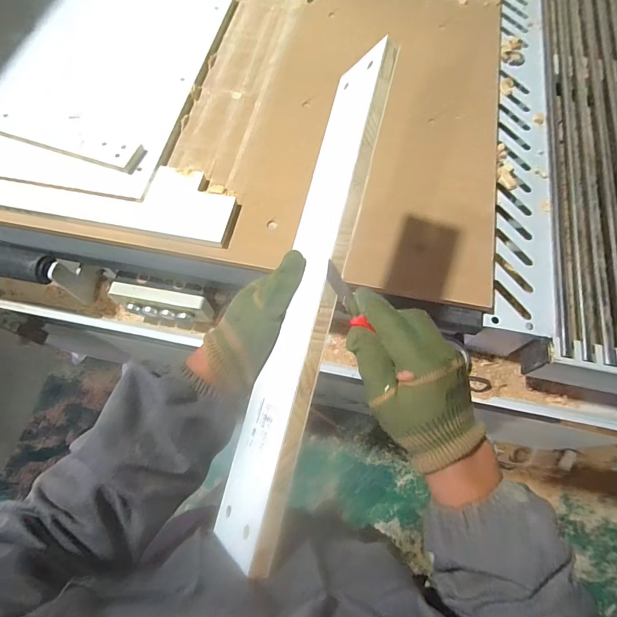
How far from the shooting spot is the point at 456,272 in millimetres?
599

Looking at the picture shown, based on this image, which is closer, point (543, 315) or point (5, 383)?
point (543, 315)

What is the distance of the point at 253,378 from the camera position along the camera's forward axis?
0.370 m

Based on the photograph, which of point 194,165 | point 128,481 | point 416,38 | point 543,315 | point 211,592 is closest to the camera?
point 211,592

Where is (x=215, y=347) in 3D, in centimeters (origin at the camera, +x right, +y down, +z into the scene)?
(-8.8, 3.7, 36.3)

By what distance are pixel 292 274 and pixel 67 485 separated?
0.854 ft

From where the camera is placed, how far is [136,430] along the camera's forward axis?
33.3 cm

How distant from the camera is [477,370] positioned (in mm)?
685

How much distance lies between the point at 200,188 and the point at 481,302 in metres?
0.494

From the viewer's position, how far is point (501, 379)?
687 millimetres

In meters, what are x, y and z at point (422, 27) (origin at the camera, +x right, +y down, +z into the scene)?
(0.252, -0.620, 0.849)

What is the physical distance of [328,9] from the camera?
0.868 m

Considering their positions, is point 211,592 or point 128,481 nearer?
point 211,592

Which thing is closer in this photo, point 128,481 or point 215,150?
point 128,481

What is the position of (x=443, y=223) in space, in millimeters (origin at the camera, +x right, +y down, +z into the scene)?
(223, -141, 639)

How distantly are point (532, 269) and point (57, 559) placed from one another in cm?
70.1

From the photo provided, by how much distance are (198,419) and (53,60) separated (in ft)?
2.652

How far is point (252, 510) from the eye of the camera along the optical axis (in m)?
0.307

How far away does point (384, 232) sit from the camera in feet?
2.057

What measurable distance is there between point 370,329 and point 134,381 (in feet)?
0.705

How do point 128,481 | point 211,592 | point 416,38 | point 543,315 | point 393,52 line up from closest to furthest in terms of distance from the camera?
point 211,592, point 128,481, point 393,52, point 543,315, point 416,38

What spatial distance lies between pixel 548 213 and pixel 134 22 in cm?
89.7

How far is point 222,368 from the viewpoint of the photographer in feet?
1.179
